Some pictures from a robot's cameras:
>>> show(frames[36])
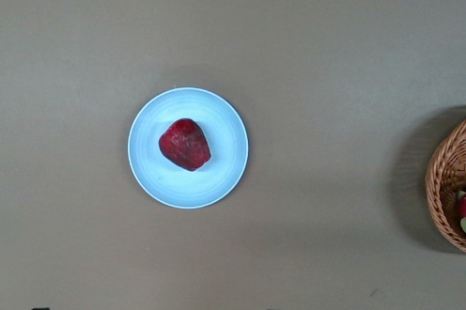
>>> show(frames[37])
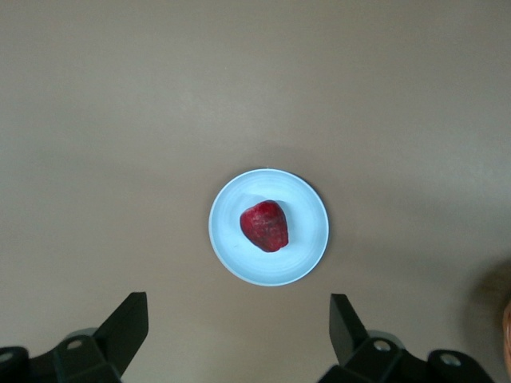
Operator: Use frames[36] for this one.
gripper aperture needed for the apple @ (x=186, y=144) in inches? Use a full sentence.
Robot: The estimated width of the apple @ (x=186, y=144) is 3.1 inches.
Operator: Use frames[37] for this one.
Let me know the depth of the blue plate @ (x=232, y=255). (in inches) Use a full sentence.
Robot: The image puts the blue plate @ (x=232, y=255) at a depth of 21.3 inches.
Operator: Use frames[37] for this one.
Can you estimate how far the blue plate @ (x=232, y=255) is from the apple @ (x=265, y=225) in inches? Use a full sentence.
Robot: The direct distance between the apple @ (x=265, y=225) and the blue plate @ (x=232, y=255) works out to 4.4 inches.
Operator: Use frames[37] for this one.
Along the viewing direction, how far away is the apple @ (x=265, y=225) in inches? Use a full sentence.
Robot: Seen from the camera, the apple @ (x=265, y=225) lies at a depth of 18.3 inches.
